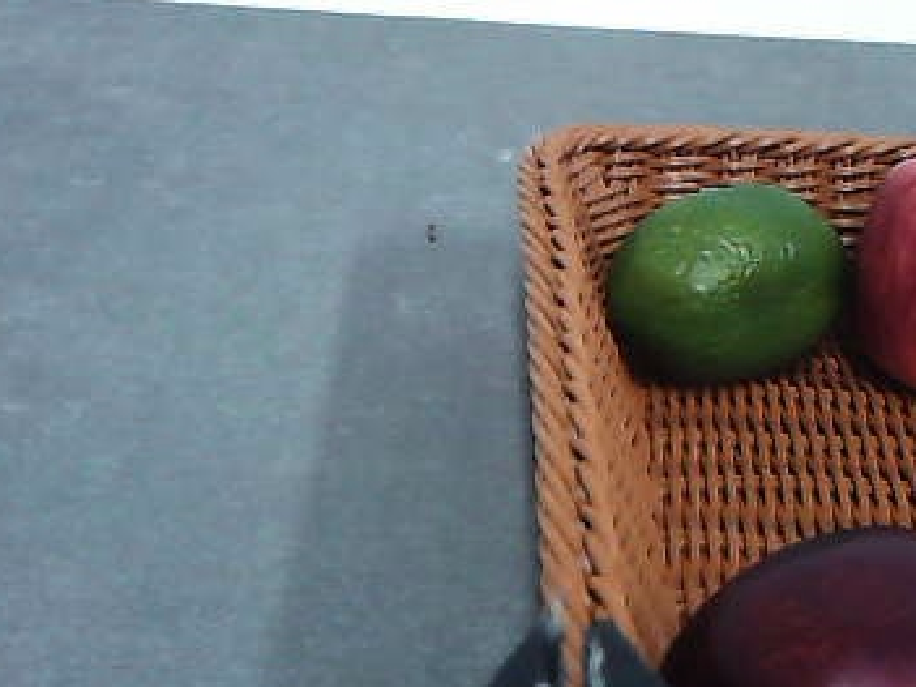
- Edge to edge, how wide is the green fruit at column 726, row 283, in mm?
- ~72 millimeters
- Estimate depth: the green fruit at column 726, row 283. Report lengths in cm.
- ~33.4 centimeters
